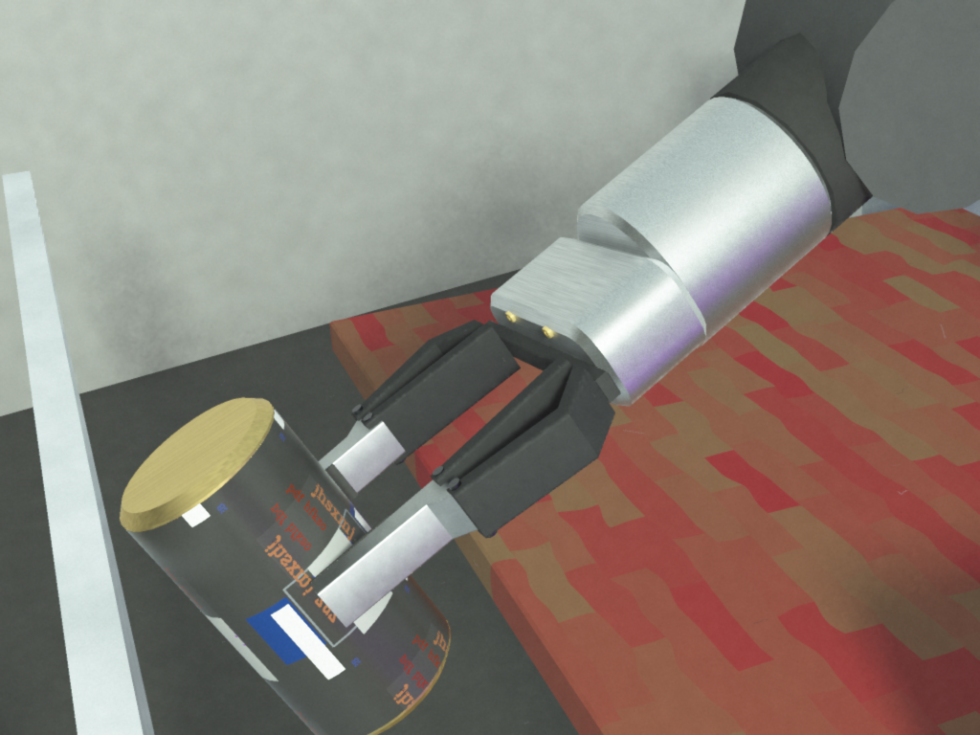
Between point (789, 246) and point (412, 343), the one that comes first in depth is point (789, 246).
The distance from the camera to point (177, 249) is 292.4 cm.
The camera sees the can at (262, 559) at a depth of 44.1 cm.
The depth at point (693, 178) is 48.8 cm.
The 3D distance between the can at (262, 559) and point (177, 249) comes to 258.1 cm.
